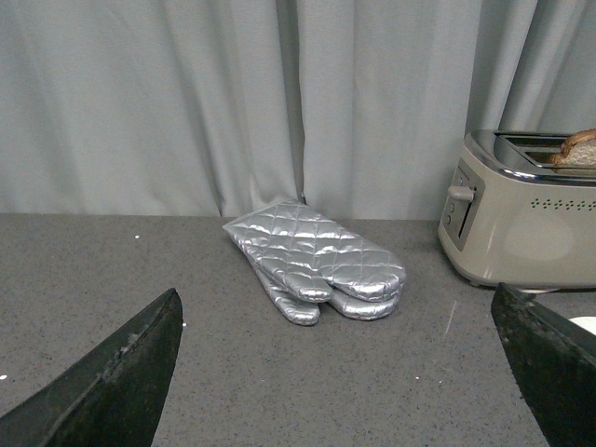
Compute the depth of pixel (453,211) in camera coordinates. I need it in inches. Number only. -> 21.6
Distance from camera: which is greater, pixel (385,389) or pixel (142,202)? -> pixel (142,202)
From the camera, how far is pixel (121,31) (inches)? Number only. -> 20.1
Calculate the distance from pixel (474,48) to pixel (456,150). I need it in inches. Number only. -> 5.9
How far apart, point to point, are pixel (142,202) and pixel (558,308) (inches)? Number only. -> 26.5
How far is pixel (121,31) located from pixel (385,389) (inches)? Number only. -> 22.4
Estimate the camera's range to pixel (456,150). I need it in inches. Number only. -> 23.5
